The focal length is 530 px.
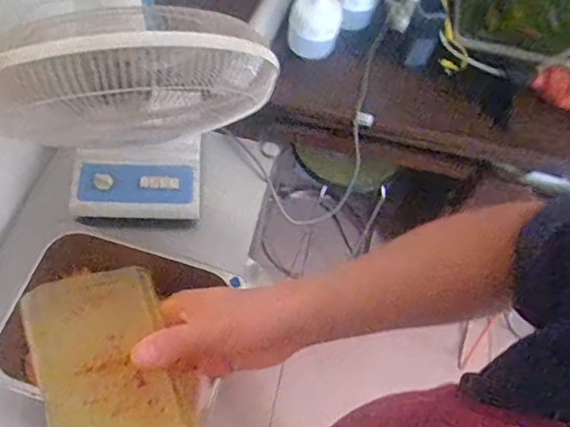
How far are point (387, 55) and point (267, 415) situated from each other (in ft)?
3.128

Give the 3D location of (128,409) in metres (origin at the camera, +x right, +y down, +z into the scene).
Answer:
(-0.099, 0.124, 0.321)

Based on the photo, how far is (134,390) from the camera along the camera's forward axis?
1.071 feet

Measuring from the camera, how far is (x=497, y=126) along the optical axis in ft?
3.904

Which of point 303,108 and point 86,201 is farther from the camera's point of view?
point 303,108

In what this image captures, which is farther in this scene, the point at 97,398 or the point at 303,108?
the point at 303,108

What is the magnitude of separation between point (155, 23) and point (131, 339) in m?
0.515

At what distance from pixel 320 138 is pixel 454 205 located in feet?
1.220

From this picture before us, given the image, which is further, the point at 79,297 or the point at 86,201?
the point at 86,201

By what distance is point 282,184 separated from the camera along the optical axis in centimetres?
193.5

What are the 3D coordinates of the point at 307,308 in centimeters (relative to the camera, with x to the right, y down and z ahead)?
(1.6, 7.1, 39.5)

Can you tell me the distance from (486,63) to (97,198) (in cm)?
89.2

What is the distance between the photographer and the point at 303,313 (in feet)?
1.288

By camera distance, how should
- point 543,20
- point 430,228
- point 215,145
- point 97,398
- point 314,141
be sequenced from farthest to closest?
point 543,20 > point 314,141 > point 215,145 > point 430,228 > point 97,398

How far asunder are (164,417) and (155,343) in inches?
1.86

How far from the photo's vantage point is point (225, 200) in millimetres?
1164

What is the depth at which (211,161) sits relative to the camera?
1.125 m

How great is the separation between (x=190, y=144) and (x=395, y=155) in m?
0.460

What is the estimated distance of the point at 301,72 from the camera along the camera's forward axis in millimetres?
1150

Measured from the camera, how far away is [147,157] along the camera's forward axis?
0.978 meters

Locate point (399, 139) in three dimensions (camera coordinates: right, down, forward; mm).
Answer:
(235, -154, 1152)

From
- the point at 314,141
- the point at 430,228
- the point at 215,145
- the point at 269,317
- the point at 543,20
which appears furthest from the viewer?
the point at 543,20

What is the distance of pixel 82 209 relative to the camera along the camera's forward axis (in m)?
0.924
